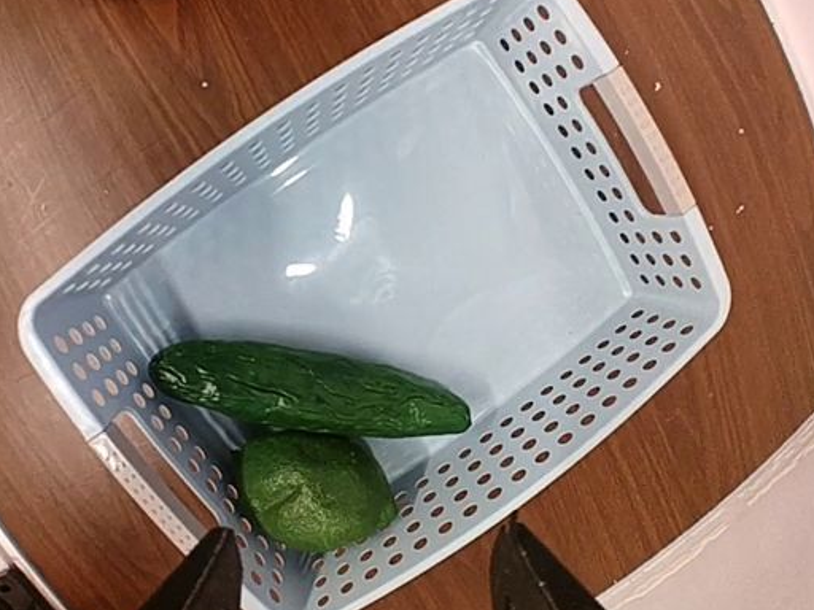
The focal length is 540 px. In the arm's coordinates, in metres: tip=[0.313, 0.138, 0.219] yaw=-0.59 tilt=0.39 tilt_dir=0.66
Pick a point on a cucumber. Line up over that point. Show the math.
Cucumber: pixel (263, 383)
Going straight down, the gripper lands at: (317, 357)
Gap right in the image ~ -0.029 m
Gap up in the image ~ -0.009 m
Image right, in the arm's axes = (cos(yaw), sin(yaw)) = (cos(-0.59), sin(-0.59)) = (0.831, -0.556)
Image up, in the arm's axes = (-sin(yaw), cos(yaw)) = (0.556, 0.831)
Move = gap right * image right + gap up * image up = -0.029 * (0.831, -0.556) + (-0.009) * (0.556, 0.831) = (-0.029, 0.009) m
Target = tip + move = (0.313, 0.138) + (-0.029, 0.009) = (0.284, 0.147) m
Distance to move = sqrt((-0.029)**2 + 0.009**2) = 0.030 m
Lined up before moving (within 0.02 m)? 0.030 >= 0.02, so no
